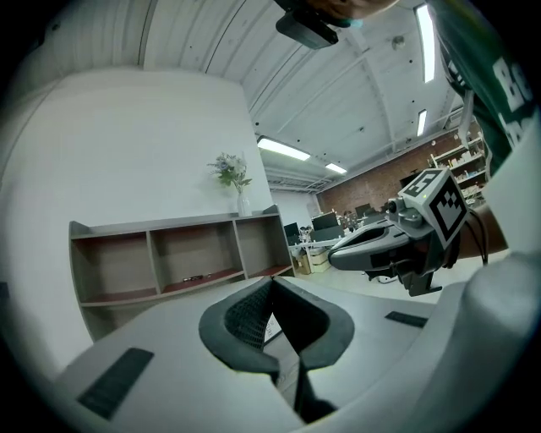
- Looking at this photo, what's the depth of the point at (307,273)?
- I'd estimate 335.6 centimetres.
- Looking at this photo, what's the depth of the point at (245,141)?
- I'd estimate 92.4 centimetres.
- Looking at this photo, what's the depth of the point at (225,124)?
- I'd estimate 85.4 centimetres.
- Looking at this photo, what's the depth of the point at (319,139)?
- I'd estimate 283.5 centimetres.
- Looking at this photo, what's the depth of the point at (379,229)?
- I'd estimate 16.5 centimetres.
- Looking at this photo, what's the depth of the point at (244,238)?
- I'd estimate 68.7 centimetres.
